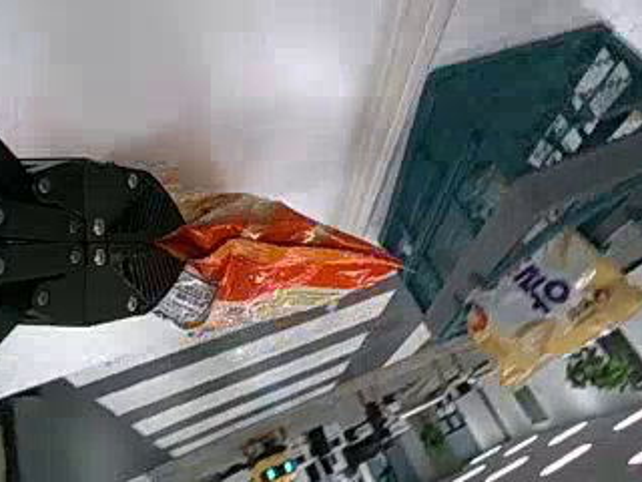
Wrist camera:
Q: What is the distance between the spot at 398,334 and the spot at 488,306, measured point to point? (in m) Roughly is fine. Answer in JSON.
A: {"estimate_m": 4.6}
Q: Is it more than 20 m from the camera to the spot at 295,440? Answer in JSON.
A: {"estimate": false}
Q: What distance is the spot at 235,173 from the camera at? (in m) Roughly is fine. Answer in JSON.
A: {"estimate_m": 0.4}
